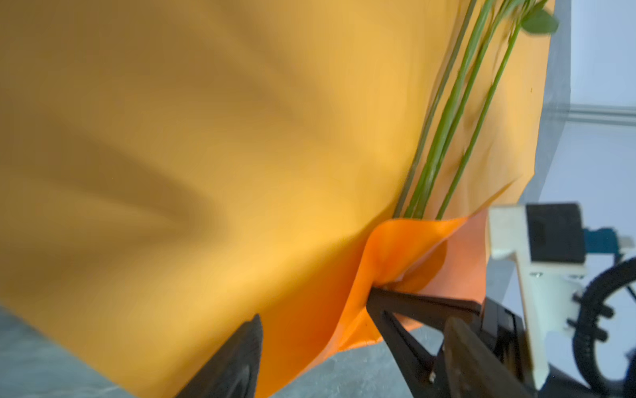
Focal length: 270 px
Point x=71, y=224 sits 9.8 cm from the camera.
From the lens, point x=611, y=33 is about 41.5 cm away.
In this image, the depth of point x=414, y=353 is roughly 19.2 cm.
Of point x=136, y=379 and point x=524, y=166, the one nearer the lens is point x=136, y=379.
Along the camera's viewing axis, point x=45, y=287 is 9.8 cm out.
